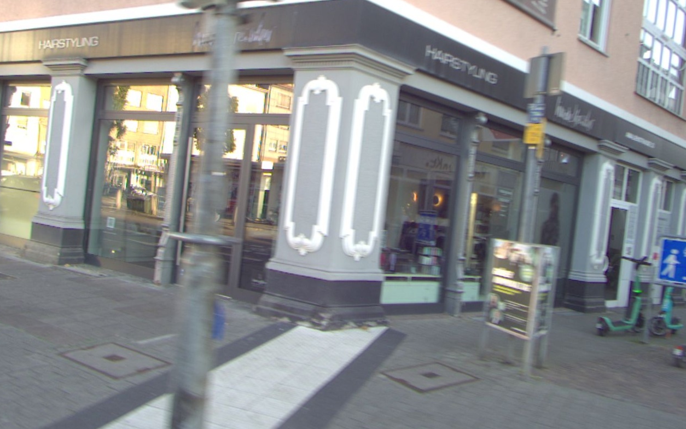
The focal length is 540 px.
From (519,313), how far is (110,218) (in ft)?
21.7

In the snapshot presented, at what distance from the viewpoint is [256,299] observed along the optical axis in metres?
7.22

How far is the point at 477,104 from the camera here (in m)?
7.93

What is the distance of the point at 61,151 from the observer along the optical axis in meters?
8.79

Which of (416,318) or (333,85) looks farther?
(416,318)

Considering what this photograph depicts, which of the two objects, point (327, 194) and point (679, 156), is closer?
point (327, 194)

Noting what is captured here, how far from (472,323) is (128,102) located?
22.4 feet

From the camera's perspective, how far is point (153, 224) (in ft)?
34.7

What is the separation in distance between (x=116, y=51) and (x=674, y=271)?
888 cm

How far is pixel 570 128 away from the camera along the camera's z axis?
9.68 m

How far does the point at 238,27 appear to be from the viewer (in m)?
2.20

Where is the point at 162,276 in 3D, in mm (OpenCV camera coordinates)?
(-2629, 865, 7830)

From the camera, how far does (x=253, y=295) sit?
7239 mm

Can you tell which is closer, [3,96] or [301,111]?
[301,111]

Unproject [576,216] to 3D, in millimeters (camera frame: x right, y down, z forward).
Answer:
(4599, 46, 10700)

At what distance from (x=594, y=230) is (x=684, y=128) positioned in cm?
491

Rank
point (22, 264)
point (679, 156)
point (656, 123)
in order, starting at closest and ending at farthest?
point (22, 264), point (656, 123), point (679, 156)

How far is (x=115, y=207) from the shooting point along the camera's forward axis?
28.7 ft

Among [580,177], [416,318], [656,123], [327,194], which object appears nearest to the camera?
[327,194]

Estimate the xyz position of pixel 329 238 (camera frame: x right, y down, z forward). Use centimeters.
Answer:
(-17, 27, 637)

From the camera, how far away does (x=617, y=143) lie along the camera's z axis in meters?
10.7

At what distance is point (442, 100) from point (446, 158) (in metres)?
3.06

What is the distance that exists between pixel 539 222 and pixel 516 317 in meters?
4.90
